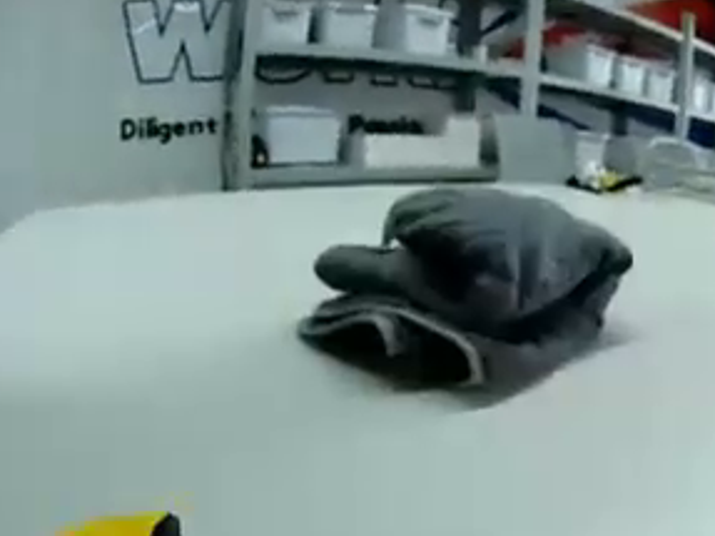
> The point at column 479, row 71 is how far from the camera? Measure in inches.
106.7 inches
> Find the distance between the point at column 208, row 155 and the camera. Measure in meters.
2.705 meters
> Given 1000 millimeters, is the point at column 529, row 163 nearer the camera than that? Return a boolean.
False
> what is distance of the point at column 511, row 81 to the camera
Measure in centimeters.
318.4 centimeters
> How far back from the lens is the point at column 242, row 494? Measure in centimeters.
19.6 centimeters
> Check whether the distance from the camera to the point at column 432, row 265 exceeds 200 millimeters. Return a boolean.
True
